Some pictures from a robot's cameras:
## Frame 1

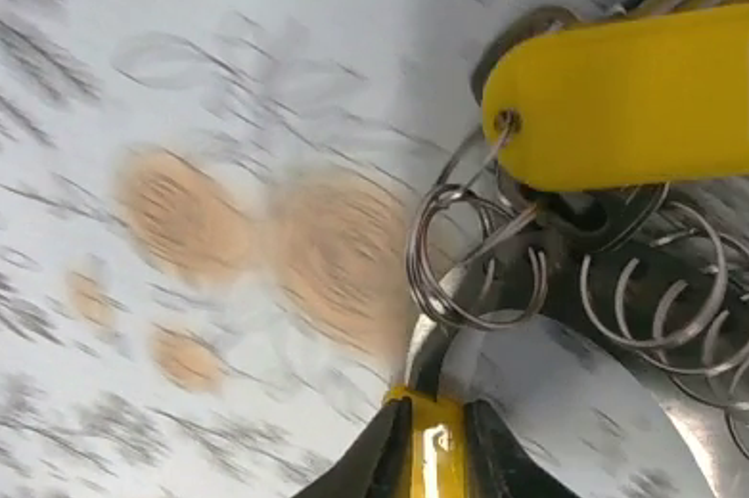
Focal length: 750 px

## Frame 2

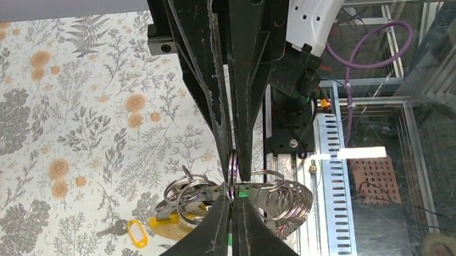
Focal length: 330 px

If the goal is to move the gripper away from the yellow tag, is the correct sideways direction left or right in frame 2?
right
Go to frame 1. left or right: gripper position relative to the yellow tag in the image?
left
